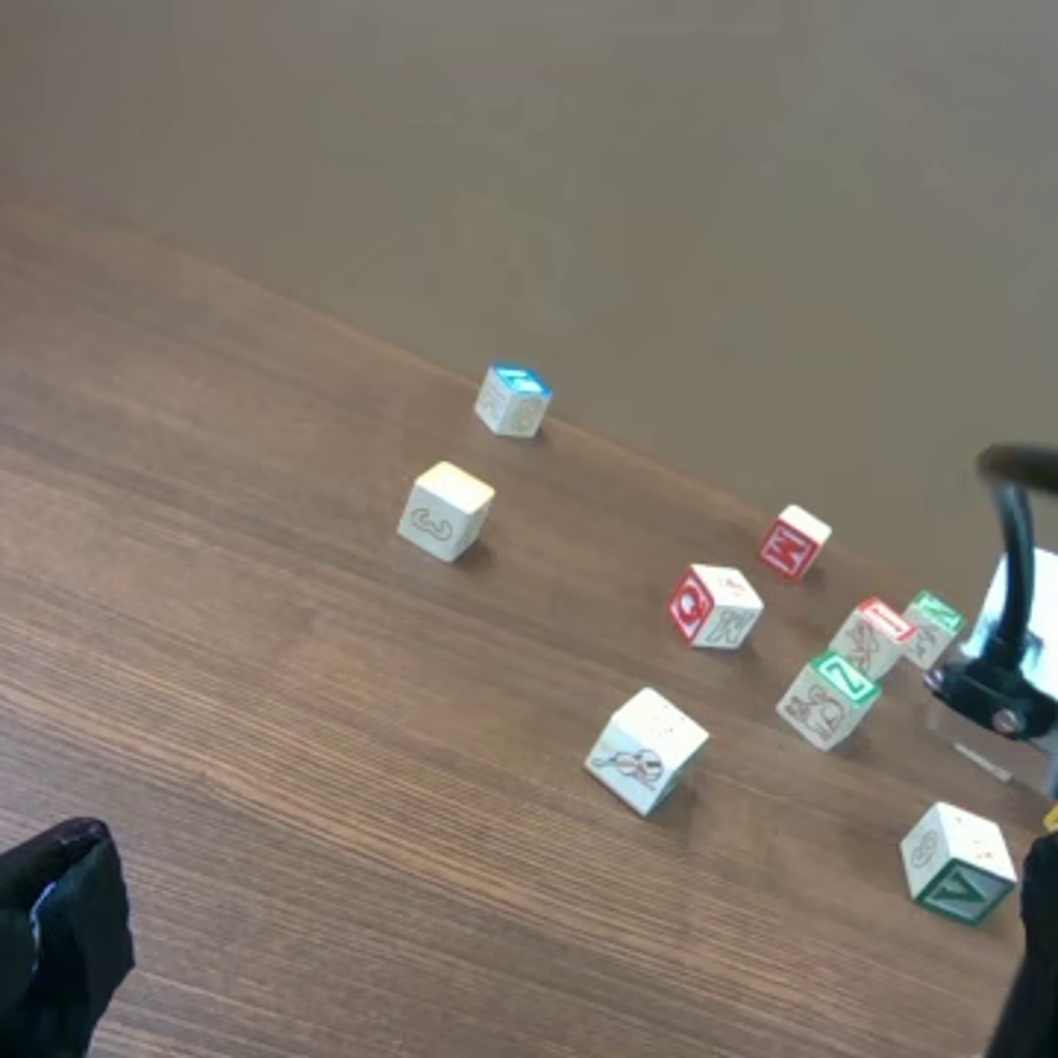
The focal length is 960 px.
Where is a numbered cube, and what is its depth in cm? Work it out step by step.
Location: (653, 739)
Edge pixels: (612, 791), (678, 708)
Size in the image = √((678 - 612)² + (791 - 708)²) = 106 px
Actual size ≈ 3.9 cm
Depth = focal length · actual size / size in the image = 960 · 3.9 / 106 = 35.3 cm
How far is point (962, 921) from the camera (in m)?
0.378
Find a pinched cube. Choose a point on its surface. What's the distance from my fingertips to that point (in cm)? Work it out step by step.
Where the fingertips would meet: pixel (585, 869), depth ≈ 9.5 cm
Pinched cube: pixel (830, 700), depth ≈ 43.2 cm
Ahead = object depth - fingertip depth = 43.2 - 9.5 = 33.7 cm
Right of the fingertips ≈ 10.7 cm
Down from the fingertips ≈ 4.3 cm
Distance = √(ahead² + right² + down²) = √(33.7² + 10.7² + 4.3²) = 35.6 cm
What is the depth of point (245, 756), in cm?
30.0
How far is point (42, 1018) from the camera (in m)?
0.083
